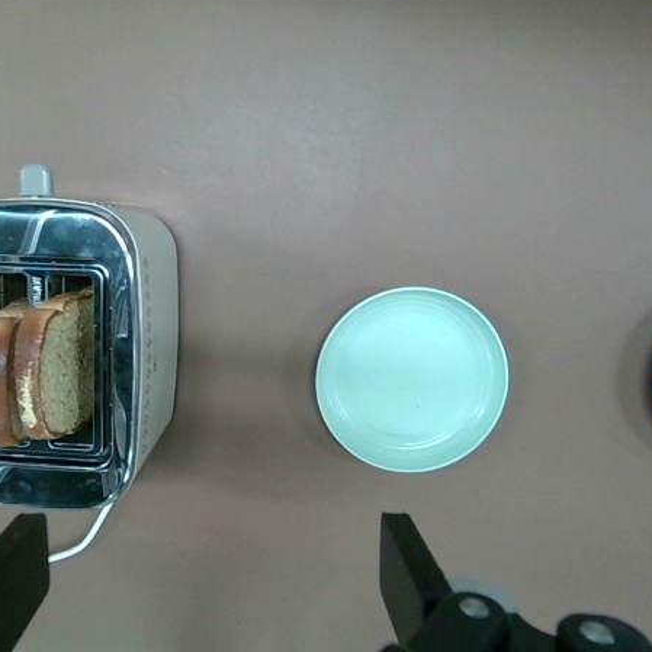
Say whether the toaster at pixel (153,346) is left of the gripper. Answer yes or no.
yes
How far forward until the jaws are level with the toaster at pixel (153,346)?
around 12.5 inches
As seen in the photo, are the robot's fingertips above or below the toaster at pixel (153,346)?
below
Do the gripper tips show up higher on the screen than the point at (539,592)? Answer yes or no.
yes
